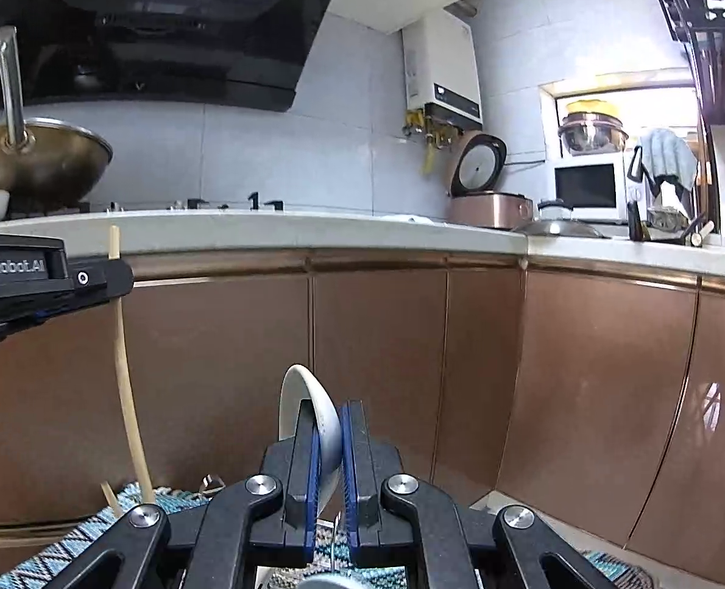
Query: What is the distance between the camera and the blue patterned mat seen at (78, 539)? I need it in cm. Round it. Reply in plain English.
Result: The range from the camera to the blue patterned mat seen at (78, 539) is 25 cm.
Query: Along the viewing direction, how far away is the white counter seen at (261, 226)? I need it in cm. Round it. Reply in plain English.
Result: The white counter seen at (261, 226) sits 44 cm from the camera.
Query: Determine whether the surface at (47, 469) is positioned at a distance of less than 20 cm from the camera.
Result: No
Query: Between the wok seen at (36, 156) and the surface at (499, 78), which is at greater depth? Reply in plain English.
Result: Of the wok seen at (36, 156) and the surface at (499, 78), the one farther from the camera is the surface at (499, 78).
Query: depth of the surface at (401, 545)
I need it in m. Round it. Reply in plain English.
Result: From the lens, the surface at (401, 545) is about 0.06 m away.
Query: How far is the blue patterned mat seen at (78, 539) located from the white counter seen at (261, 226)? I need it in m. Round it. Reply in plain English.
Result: A string stretched from the blue patterned mat seen at (78, 539) to the white counter seen at (261, 226) would measure 0.43 m.
